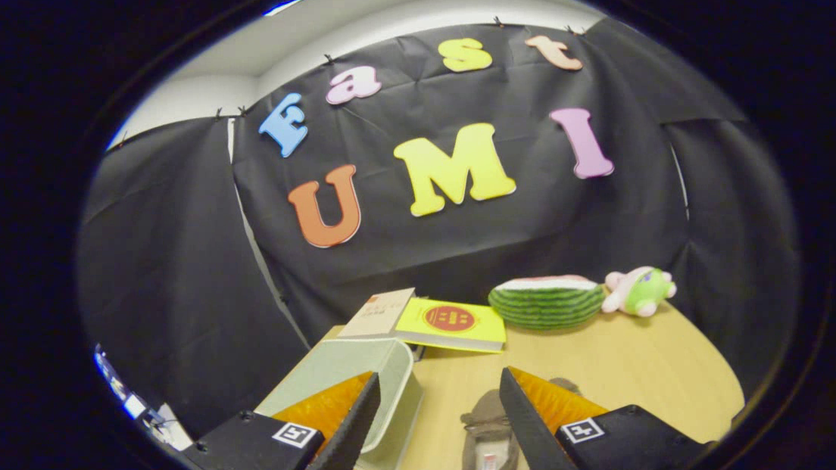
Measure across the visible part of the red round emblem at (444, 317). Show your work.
True span ~ 12.7 cm
Edge pixels: (425, 316), (474, 321)
Span in the image = sqrt((474 - 425)**2 + (321 - 316)**2) = 49 px
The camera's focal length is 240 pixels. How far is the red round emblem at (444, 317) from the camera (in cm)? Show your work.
Depth = focal length * true span / span in the image = 240 * 12.7 / 49 = 62.2 cm
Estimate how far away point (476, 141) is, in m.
0.687
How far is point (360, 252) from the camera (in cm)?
88.2
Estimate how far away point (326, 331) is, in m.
1.037
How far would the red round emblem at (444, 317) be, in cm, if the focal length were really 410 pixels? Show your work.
Depth = focal length * true span / span in the image = 410 * 12.7 / 49 = 106.3 cm
